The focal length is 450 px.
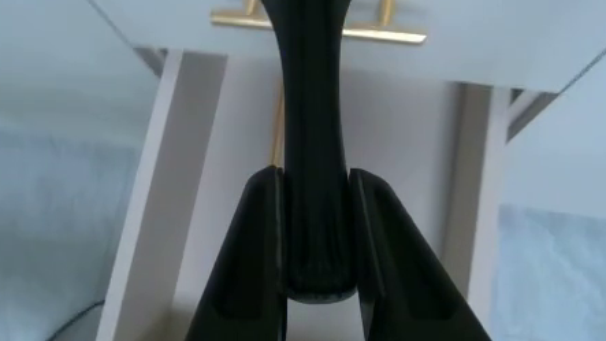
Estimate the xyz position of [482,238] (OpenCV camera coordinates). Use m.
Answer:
(0.170, 0.065, 0.428)

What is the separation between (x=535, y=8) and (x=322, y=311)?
1.212ft

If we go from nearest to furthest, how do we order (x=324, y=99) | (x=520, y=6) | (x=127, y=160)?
(x=324, y=99)
(x=520, y=6)
(x=127, y=160)

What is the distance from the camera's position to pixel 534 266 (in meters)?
0.906

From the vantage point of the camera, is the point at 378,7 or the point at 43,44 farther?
the point at 43,44

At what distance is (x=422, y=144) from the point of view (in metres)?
0.572

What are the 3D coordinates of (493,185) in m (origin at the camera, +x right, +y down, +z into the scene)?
(0.184, 0.015, 0.441)

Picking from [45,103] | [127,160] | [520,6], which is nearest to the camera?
[520,6]

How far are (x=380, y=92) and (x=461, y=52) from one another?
197 millimetres

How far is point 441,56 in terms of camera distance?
0.411 meters

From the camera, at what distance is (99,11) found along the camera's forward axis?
391mm

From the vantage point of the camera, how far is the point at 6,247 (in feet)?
3.444

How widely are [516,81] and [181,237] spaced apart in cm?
41.3

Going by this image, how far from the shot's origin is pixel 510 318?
90.3 centimetres

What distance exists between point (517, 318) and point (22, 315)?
43.67 inches

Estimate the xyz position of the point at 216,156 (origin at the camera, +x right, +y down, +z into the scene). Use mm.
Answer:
(-117, -18, 601)

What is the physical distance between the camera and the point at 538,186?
762 millimetres

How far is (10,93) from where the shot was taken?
2.240ft

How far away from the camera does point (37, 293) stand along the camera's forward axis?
1021 mm

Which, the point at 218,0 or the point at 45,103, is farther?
the point at 45,103

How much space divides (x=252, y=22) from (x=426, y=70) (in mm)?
183

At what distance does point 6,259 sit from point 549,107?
1167 millimetres

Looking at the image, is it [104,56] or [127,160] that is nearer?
[104,56]
